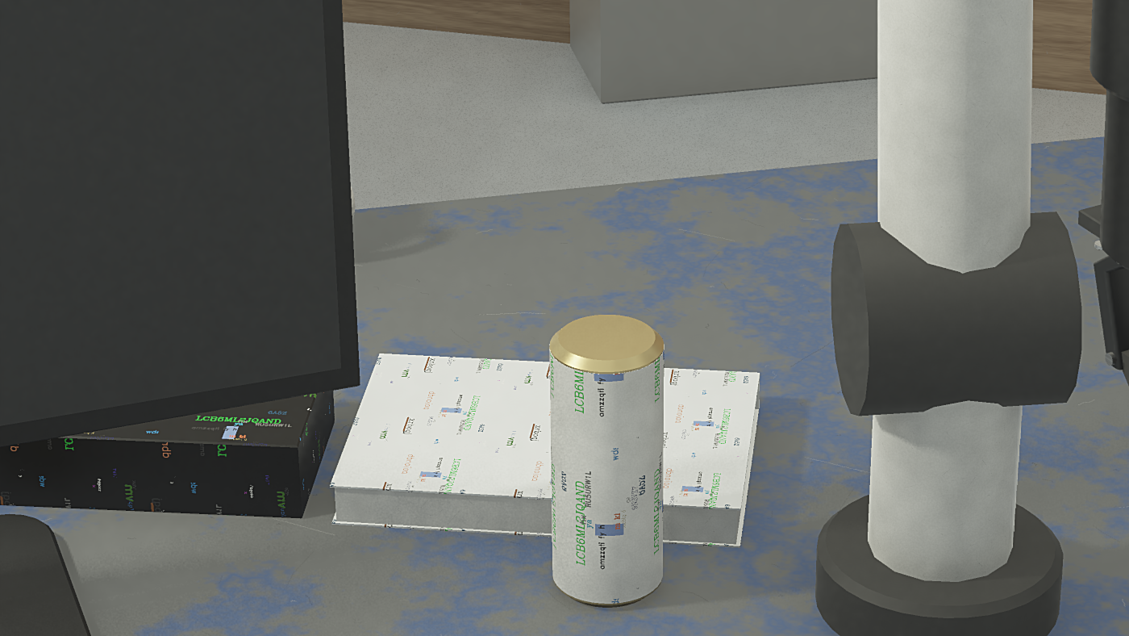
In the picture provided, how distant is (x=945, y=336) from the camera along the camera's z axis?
131.1cm

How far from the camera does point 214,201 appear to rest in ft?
4.45

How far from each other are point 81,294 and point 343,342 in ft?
0.42

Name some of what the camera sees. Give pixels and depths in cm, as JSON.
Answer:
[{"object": "book", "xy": [497, 449], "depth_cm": 151.6}]

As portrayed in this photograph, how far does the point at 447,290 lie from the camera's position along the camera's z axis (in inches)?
67.82

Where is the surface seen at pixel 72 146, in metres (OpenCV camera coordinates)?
(-0.217, -0.076, 1.320)

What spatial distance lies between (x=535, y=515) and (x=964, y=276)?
0.28 metres

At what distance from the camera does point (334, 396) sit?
161.3 cm

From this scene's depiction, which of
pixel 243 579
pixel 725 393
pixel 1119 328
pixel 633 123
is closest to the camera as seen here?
pixel 1119 328

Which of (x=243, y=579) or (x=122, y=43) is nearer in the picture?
(x=122, y=43)

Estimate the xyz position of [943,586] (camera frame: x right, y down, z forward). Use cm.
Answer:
(17.4, 12.3, 137.7)

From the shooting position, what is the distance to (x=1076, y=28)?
4.03m

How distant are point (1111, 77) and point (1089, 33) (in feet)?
10.28

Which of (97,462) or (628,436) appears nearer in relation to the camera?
(628,436)

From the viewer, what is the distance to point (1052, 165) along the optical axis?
186.5 centimetres

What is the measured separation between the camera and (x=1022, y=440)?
61.60 inches

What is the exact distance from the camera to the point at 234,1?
131.5 cm

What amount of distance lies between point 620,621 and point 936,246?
0.805 feet
